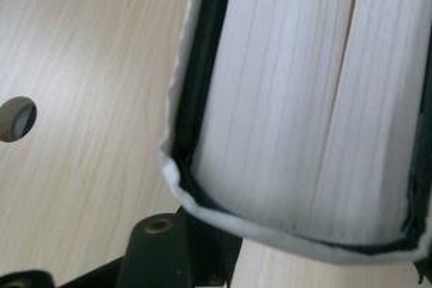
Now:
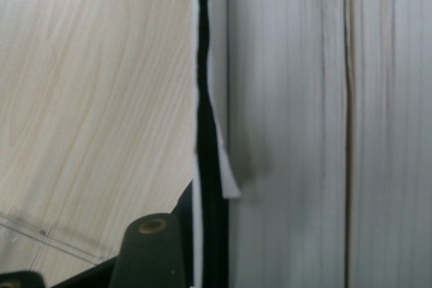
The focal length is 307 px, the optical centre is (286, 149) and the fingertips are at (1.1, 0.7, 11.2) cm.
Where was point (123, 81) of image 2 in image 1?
[147, 196]
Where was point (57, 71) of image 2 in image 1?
[86, 197]
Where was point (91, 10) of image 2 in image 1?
[115, 137]
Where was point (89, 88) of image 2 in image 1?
[116, 208]
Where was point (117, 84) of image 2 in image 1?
[142, 199]
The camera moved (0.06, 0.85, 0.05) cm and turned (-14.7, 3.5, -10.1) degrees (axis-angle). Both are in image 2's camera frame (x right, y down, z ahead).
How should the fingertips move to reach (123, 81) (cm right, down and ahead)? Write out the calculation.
In image 1: (147, 196)
Lens distortion: small
With the camera's turn undone = (147, 196) rotated by (14.7, -3.5, 10.1) degrees = (124, 90)
Disparity in y = 90 - 81 = 9 px, too small to triangulate
Depth ≈ 26.0 cm
Right of the camera ≈ -14.0 cm
Down from the camera ≈ -5.8 cm
Offset = (right, down, depth) - fingertips = (-14.0, -5.8, 26.0) - (1.1, 0.7, 11.2) = (-15.1, -6.5, 14.8) cm
Is that point where the fingertips would close? no
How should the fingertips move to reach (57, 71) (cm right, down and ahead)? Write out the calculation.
In image 1: (86, 197)
Lens distortion: small
With the camera's turn undone = (86, 197) rotated by (14.7, -3.5, 10.1) degrees = (58, 79)
Disparity in y = 79 - 71 = 8 px, too small to triangulate
Depth ≈ 26.3 cm
Right of the camera ≈ -19.9 cm
Down from the camera ≈ -6.8 cm
Offset = (right, down, depth) - fingertips = (-19.9, -6.8, 26.3) - (1.1, 0.7, 11.2) = (-21.0, -7.5, 15.1) cm
Is that point where the fingertips would close? no
